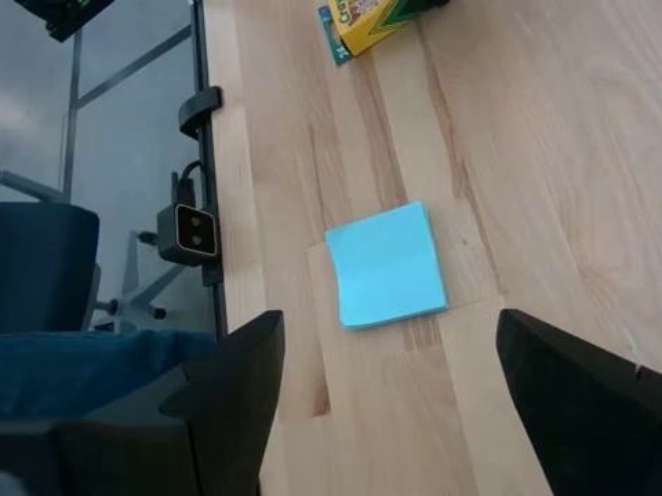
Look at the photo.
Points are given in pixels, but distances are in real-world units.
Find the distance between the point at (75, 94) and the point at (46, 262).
About 158.6 centimeters.
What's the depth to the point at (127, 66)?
Looks like 212.6 centimeters.
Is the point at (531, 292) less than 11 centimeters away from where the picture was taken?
no
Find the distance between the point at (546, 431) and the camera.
8.3 centimeters, roughly.
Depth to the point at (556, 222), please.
That's 27.9 centimeters.
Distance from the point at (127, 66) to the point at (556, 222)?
roughly 230.7 centimeters
